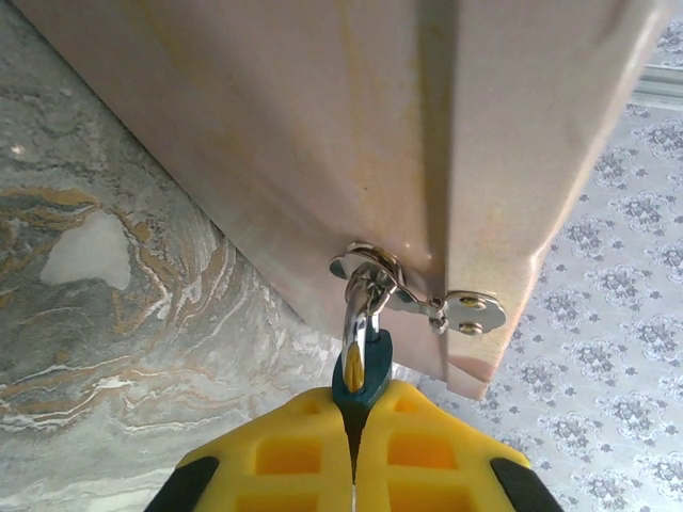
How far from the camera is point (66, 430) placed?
0.100 m

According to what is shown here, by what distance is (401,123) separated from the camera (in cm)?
5.5

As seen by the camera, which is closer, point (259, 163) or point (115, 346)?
point (259, 163)

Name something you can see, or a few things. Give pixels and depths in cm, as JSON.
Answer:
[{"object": "teal padlock", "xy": [363, 376], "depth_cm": 8.3}, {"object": "pink illustrated box", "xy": [321, 128], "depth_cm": 6.3}]

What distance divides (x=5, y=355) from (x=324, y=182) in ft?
0.237

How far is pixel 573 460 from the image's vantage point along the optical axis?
23.93 inches

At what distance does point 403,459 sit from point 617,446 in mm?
686

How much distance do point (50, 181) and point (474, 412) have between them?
68.9 centimetres

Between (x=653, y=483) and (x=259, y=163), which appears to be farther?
(x=653, y=483)

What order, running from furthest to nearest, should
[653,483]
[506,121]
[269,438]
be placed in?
[653,483]
[269,438]
[506,121]

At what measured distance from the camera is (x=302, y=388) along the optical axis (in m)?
0.227

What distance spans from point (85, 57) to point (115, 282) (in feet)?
0.167

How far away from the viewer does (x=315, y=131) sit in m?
0.065

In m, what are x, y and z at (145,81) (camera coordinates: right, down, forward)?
(-0.035, -0.031, 0.072)

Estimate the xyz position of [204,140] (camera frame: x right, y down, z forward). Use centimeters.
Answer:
(-2.8, -2.3, 8.2)

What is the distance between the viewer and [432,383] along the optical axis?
0.692 metres

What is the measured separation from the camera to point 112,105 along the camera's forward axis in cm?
8.3

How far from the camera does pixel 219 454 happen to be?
6.4cm
